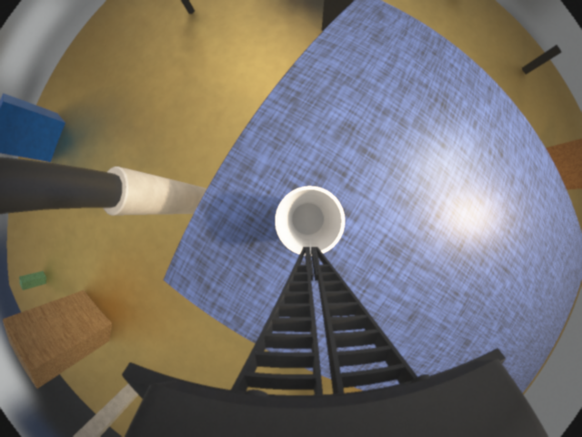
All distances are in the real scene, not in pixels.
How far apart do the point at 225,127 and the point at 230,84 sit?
30.2cm

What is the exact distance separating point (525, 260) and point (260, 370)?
1.45 m

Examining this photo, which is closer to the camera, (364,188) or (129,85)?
(364,188)

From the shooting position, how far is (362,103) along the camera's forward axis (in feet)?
0.95

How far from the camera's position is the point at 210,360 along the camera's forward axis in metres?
1.17

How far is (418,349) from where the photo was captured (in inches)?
11.60

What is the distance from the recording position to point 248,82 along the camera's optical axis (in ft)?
3.65

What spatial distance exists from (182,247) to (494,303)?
61.4cm

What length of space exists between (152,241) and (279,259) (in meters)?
1.23

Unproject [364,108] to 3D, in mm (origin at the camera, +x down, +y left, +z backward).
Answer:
(-169, -113, -290)

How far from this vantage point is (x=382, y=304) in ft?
0.97

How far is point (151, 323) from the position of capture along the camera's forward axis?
119.1 cm

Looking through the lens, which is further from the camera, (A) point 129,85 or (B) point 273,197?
(A) point 129,85

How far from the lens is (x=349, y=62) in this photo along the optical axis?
0.946 ft

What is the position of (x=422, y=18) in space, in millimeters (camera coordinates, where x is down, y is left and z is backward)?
(-1705, -1122, -1019)

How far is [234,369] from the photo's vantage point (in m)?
1.17

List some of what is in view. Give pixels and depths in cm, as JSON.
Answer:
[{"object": "cup", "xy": [309, 219], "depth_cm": 29.5}]
